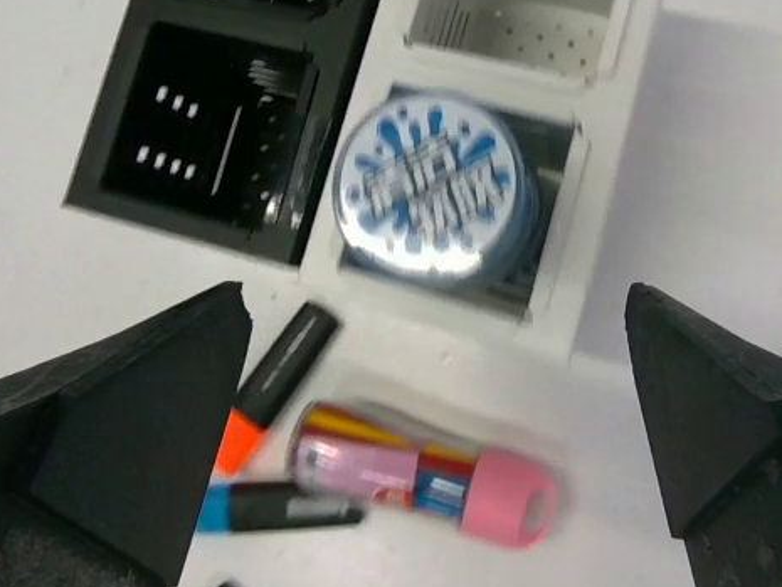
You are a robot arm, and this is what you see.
Q1. Which side would I find the black container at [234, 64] on relative to my fingers, left or right?
A1. Left.

Q2. Distance of the black container from the lens?
A2. 313 mm.

Q3. For the pink cap at [510, 498], what's the left/right correction for the gripper?
A3. Right: 29 mm.

Q4. Along the approach axis only, how far from the fingertips to the pink cap at [510, 498]?
A4. 17 mm.

